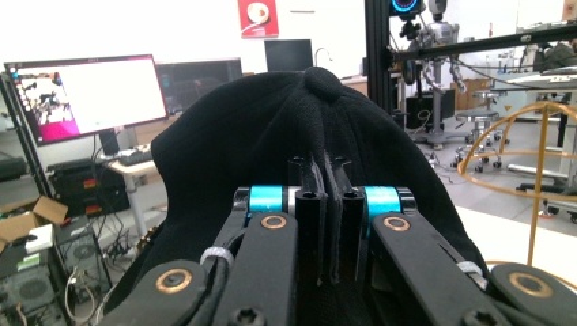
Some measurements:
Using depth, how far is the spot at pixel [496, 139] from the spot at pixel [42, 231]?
12.4 ft
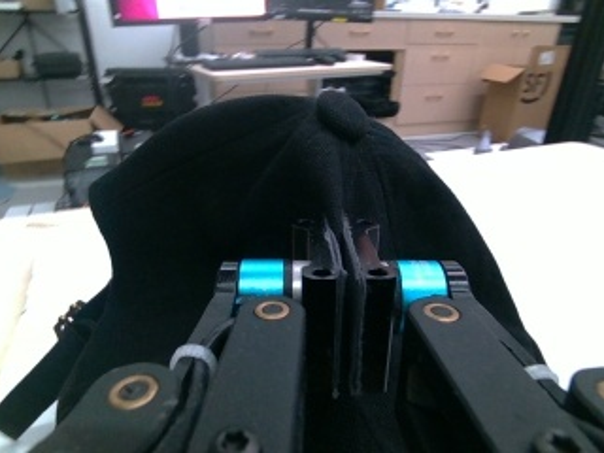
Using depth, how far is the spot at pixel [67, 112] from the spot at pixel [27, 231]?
7.6 ft
